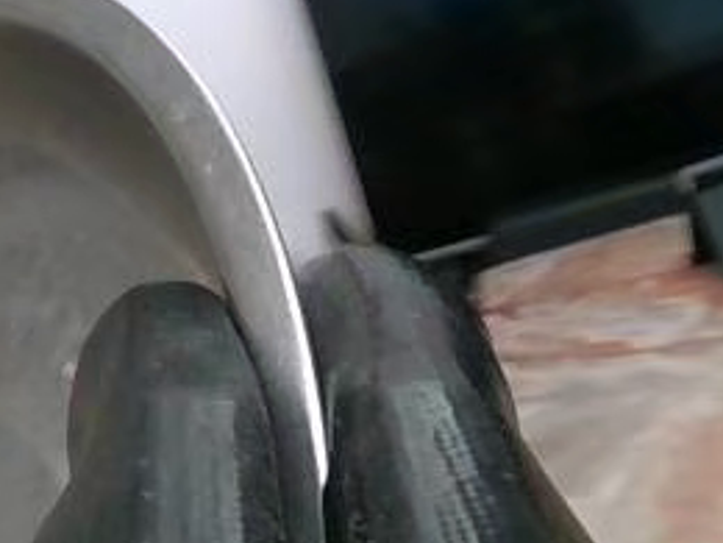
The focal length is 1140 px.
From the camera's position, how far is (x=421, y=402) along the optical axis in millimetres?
71

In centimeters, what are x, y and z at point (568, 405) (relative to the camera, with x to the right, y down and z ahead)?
(12.2, 8.1, 70.1)

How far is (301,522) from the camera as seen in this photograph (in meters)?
0.073

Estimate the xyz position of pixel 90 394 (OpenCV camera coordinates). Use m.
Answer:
(-0.019, 0.009, 0.078)

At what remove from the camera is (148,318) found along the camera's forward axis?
8.0cm

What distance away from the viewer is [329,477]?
0.073 m

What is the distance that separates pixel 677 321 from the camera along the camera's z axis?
823mm

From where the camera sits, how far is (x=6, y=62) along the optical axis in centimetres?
14.4

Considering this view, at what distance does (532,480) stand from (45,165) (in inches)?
3.95

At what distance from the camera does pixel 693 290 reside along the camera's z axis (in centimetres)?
89.3

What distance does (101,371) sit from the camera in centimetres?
7.8

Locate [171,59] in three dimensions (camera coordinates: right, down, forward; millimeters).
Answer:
(-19, -21, 109)

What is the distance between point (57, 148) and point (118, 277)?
0.076ft

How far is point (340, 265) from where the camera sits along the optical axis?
0.090m
